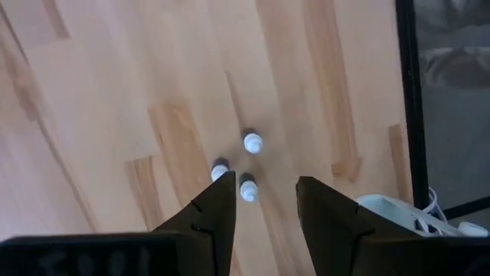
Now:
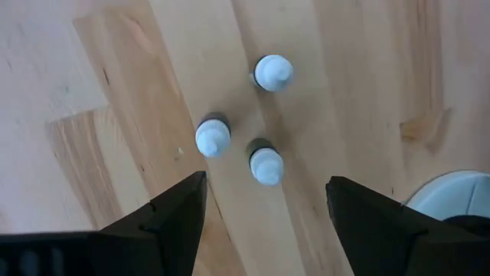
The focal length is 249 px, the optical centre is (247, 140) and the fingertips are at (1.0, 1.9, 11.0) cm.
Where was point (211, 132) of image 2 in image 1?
[220, 171]
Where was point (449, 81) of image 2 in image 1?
[359, 141]
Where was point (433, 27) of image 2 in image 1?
[348, 110]
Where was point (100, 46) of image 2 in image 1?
[159, 123]
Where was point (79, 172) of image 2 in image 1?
[141, 192]
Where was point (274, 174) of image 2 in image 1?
[252, 196]
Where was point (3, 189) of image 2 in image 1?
[96, 201]
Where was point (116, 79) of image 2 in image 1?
[166, 140]
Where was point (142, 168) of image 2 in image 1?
[177, 189]
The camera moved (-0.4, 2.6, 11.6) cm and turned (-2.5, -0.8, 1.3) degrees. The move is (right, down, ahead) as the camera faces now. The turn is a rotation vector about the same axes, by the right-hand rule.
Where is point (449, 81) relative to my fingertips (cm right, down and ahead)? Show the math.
Match in image 1: (359, 141)
Lens distortion: small
With the camera's turn undone = (359, 141) rotated by (2.5, 0.8, -1.3) degrees = (363, 128)
Shift in x = 363 - 449 = -86 px
Pixels from centre = 363 - 247 = 116 px
Depth = (focal length × move right - pixels from centre × move ahead) / shift = (249 × (-0.4) - 116 × 11.6) / (-86) = (-99.6 - 1345.6) / (-86) = -1445.2 / (-86) = 16.8 cm
Right of the camera ≈ 13.8 cm
Down from the camera ≈ -4.0 cm
From the fingertips = (right, down, depth) - fingertips = (13.8, -4.0, 16.8) - (1.0, 1.9, 11.0) = (12.8, -5.9, 5.8) cm
Is that point where the fingertips would close? no
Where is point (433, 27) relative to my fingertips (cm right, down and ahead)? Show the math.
Match in image 1: (348, 110)
Lens distortion: small
With the camera's turn undone = (348, 110) rotated by (2.5, 0.8, -1.3) degrees = (352, 96)
Shift in x = 352 - 433 = -81 px
Pixels from centre = 352 - 247 = 105 px
Depth = (focal length × move right - pixels from centre × move ahead) / shift = (249 × (-0.4) - 105 × 11.6) / (-81) = (-99.6 - 1218) / (-81) = -1317.6 / (-81) = 16.3 cm
Right of the camera ≈ 12.4 cm
Down from the camera ≈ -7.5 cm
From the fingertips = (right, down, depth) - fingertips = (12.4, -7.5, 16.3) - (1.0, 1.9, 11.0) = (11.4, -9.4, 5.3) cm
Is that point where the fingertips would close? no
